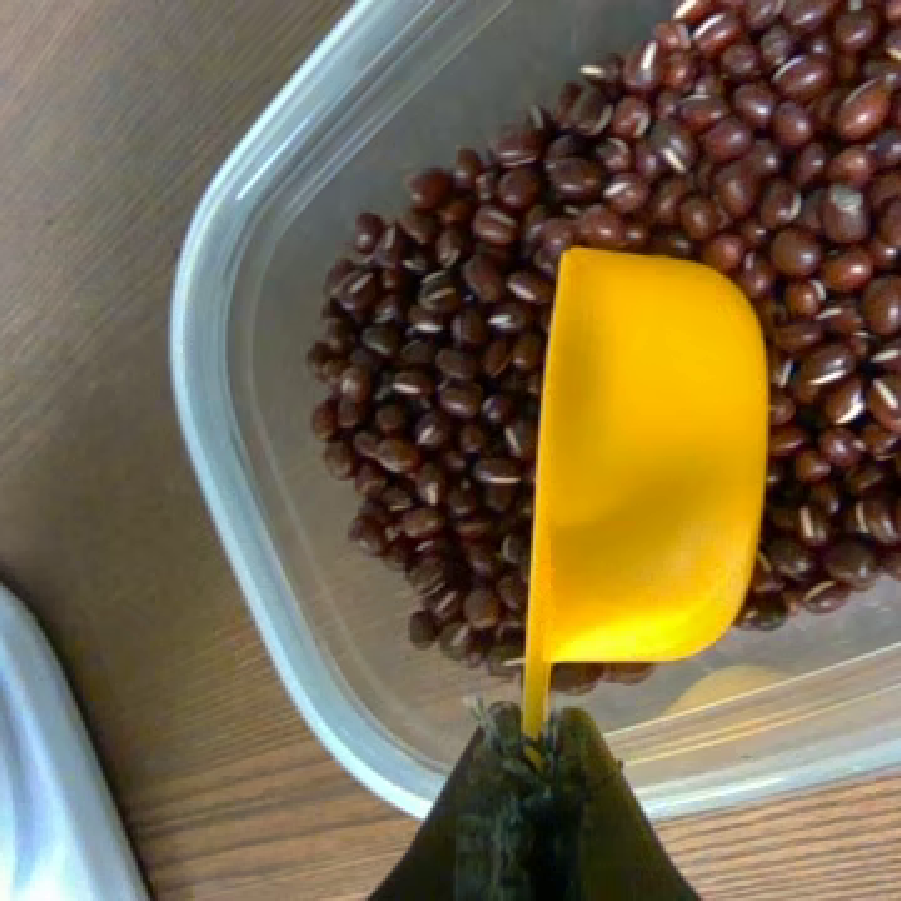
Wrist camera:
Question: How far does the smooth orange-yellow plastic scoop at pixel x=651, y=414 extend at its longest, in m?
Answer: Best guess, 0.05 m.

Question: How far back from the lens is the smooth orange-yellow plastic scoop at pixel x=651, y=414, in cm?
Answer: Roughly 10 cm.

